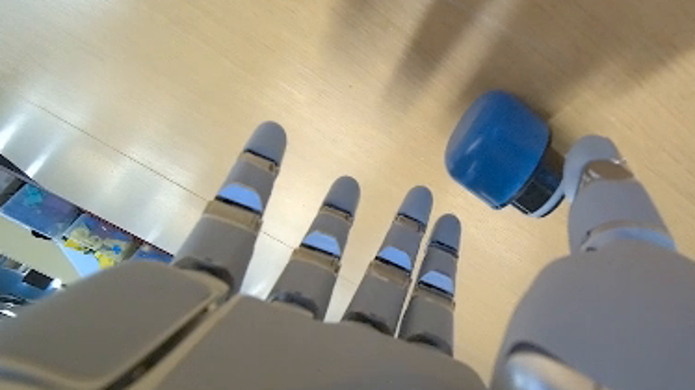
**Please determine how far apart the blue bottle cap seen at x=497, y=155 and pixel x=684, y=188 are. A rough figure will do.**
0.10 meters

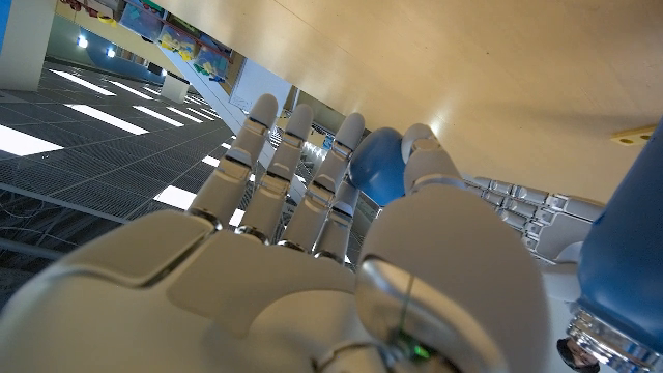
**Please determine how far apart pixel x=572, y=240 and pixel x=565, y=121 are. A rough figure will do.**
0.23 meters

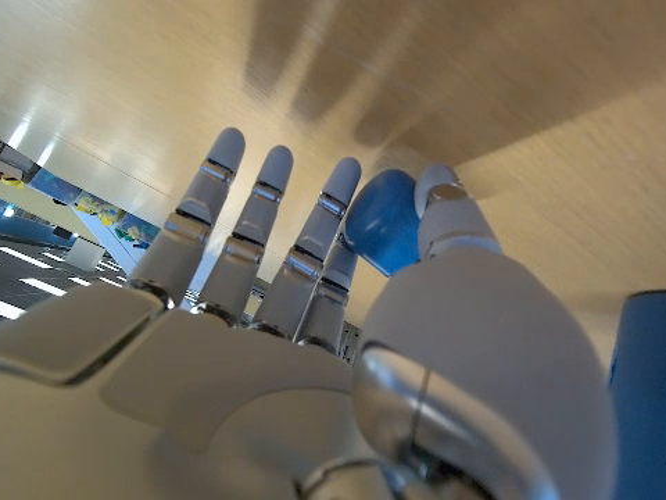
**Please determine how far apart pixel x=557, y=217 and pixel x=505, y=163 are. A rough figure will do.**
0.05 meters

